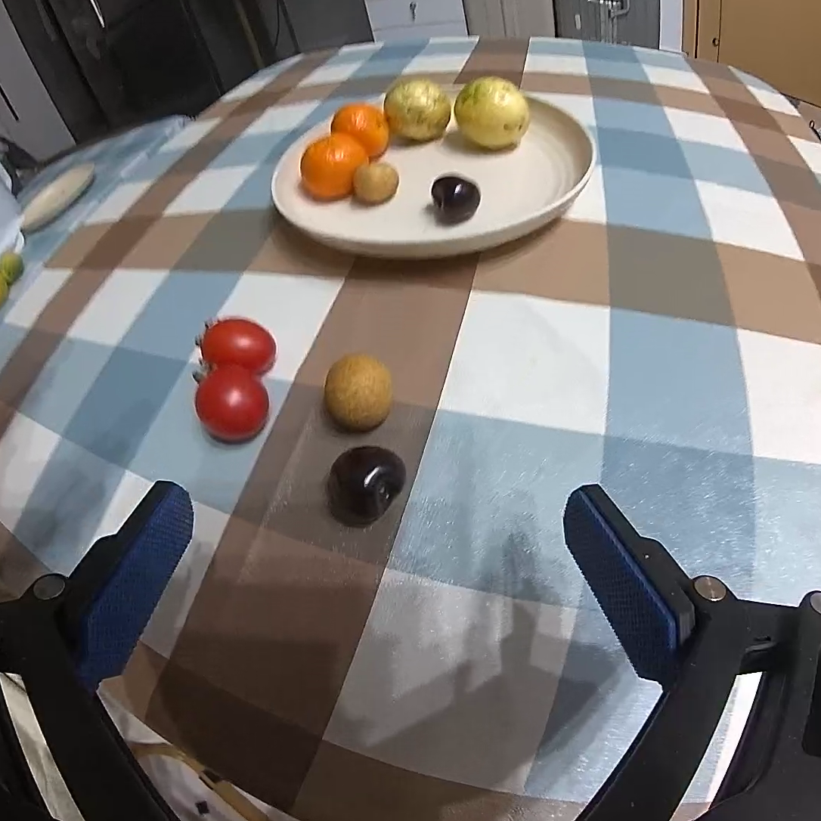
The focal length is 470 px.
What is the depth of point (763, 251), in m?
0.197
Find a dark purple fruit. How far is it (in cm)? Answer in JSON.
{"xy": [365, 480], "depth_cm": 15.2}
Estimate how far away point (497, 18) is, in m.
1.311
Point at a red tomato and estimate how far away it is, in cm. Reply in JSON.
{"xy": [231, 398], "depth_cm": 17.6}
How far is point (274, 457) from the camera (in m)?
0.189
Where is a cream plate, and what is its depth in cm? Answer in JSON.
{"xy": [72, 183], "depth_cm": 78.2}
